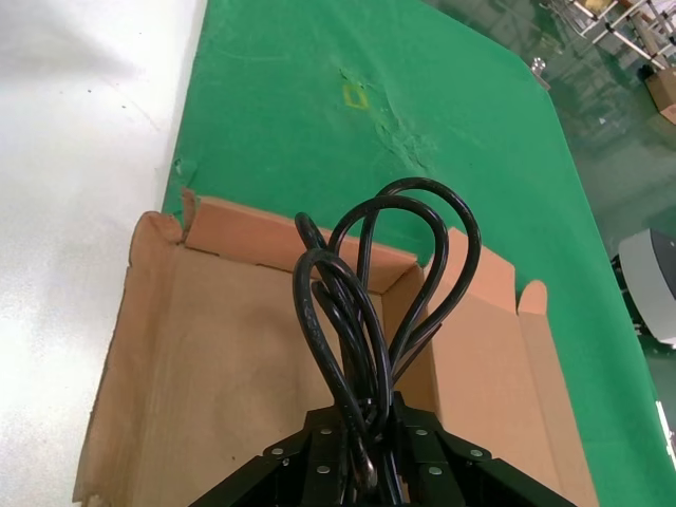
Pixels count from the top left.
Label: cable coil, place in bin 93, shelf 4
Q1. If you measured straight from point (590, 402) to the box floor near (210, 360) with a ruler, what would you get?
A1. ~40.8 cm.

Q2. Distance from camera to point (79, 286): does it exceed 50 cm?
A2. No.

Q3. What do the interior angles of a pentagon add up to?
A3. 540 degrees

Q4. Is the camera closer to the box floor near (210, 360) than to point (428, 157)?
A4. Yes.

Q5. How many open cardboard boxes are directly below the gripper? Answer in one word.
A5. One

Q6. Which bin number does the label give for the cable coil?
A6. The label gives bin 93.

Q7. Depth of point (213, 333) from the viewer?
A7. ~28.3 cm.

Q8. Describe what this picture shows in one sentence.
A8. A black gripper holds a looped black cable over an open cardboard box that sits on a green surface.

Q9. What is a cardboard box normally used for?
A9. Storing or shipping things

